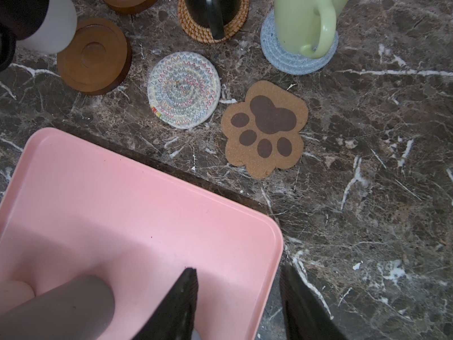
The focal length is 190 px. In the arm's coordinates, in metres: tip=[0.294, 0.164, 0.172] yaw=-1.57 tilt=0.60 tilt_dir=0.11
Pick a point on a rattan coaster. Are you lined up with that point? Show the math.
Rattan coaster: at (185, 17)
Going straight down, the gripper lands at: (245, 226)
Offset right in the picture ≈ -0.089 m
Offset up in the picture ≈ 0.285 m
Picture right, in the arm's axes = (cos(yaw), sin(yaw)) = (cos(-1.57), sin(-1.57)) = (0.001, -1.000)
Picture up, in the arm's axes = (-sin(yaw), cos(yaw)) = (1.000, 0.001)
Move = offset right × picture right + offset up × picture up = -0.089 × (0.001, -1.000) + 0.285 × (1.000, 0.001) = (0.285, 0.089) m
Goal = tip + move = (0.294, 0.164) + (0.285, 0.089) = (0.579, 0.253) m
Distance to move = √(0.285² + 0.089²) = 0.299 m
Lined up (within 0.02 m)? 0.299 ≥ 0.02, so no
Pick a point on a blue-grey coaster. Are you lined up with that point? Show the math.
Blue-grey coaster: at (273, 56)
Going straight down, the gripper lands at: (245, 226)
Offset right in the picture ≈ 0.041 m
Offset up in the picture ≈ 0.221 m
Picture right, in the arm's axes = (cos(yaw), sin(yaw)) = (cos(-1.57), sin(-1.57)) = (0.001, -1.000)
Picture up, in the arm's axes = (-sin(yaw), cos(yaw)) = (1.000, 0.001)
Move = offset right × picture right + offset up × picture up = 0.041 × (0.001, -1.000) + 0.221 × (1.000, 0.001) = (0.221, -0.041) m
Goal = tip + move = (0.294, 0.164) + (0.221, -0.041) = (0.515, 0.123) m
Distance to move = √(0.221² + (-0.041)²) = 0.225 m
Lined up (within 0.02 m)? 0.225 ≥ 0.02, so no
